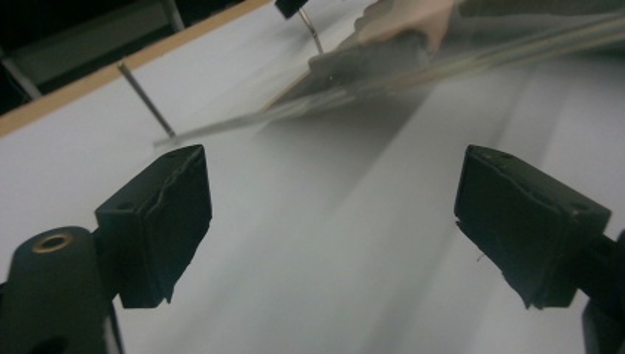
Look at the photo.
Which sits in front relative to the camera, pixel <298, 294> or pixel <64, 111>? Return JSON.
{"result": "pixel <298, 294>"}
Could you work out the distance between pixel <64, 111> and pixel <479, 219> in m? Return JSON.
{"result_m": 0.411}
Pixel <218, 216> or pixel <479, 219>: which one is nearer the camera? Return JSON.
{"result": "pixel <479, 219>"}
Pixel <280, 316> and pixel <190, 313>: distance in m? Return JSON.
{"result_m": 0.050}
